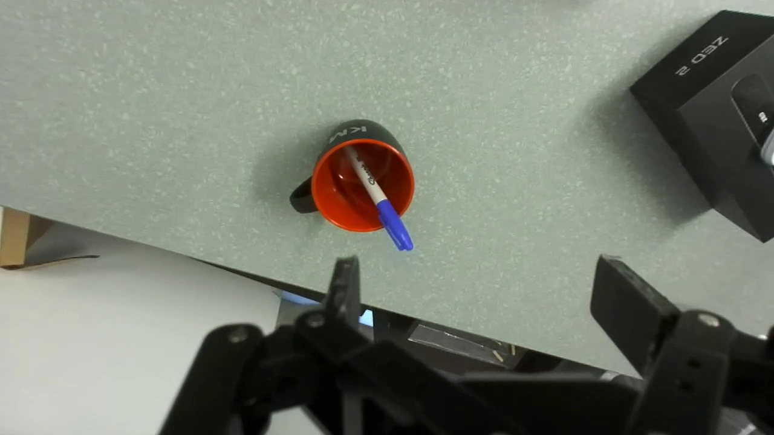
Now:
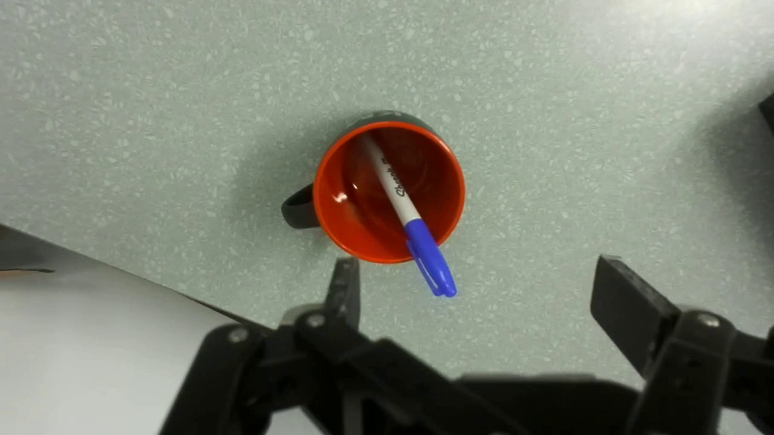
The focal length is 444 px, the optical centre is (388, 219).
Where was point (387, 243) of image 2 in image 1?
[366, 217]
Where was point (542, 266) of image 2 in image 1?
[485, 218]
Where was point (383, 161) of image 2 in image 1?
[358, 159]
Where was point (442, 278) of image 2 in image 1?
[403, 239]
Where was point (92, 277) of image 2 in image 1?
[129, 257]
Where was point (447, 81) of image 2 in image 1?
[399, 93]
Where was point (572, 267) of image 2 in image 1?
[508, 217]
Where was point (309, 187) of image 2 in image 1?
[308, 182]
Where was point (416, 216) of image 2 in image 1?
[383, 197]
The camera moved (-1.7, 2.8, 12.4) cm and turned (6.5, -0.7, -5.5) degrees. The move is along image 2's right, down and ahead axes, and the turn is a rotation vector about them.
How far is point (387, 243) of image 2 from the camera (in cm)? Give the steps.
Match in image 1: (366, 217)
Lens distortion: small
With the camera's turn undone = (366, 217) rotated by (-6.5, 0.7, 5.5) degrees = (369, 266)
Disparity in y = 266 - 243 = 23 px
Pixels from centre = 266 - 219 = 47 px
Depth = (focal length * move down - pixels from centre * move ahead) / disparity = (444 * 2.8 - 47 * 12.4) / 23 = (1243.2 - 582.8) / 23 = 660.4 / 23 = 28.7 cm
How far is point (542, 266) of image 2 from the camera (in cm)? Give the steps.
Match in image 1: (485, 218)
Lens distortion: small
With the camera's turn undone = (485, 218) rotated by (-6.5, 0.7, 5.5) degrees = (489, 278)
Disparity in x = 489 - 542 = -53 px
Pixels from centre = 489 - 388 = 101 px
Depth = (focal length * move right - pixels from centre * move ahead) / disparity = (444 * (-1.7) - 101 * 12.4) / (-53) = (-754.8 - 1252.4) / (-53) = -2007.2 / (-53) = 37.9 cm
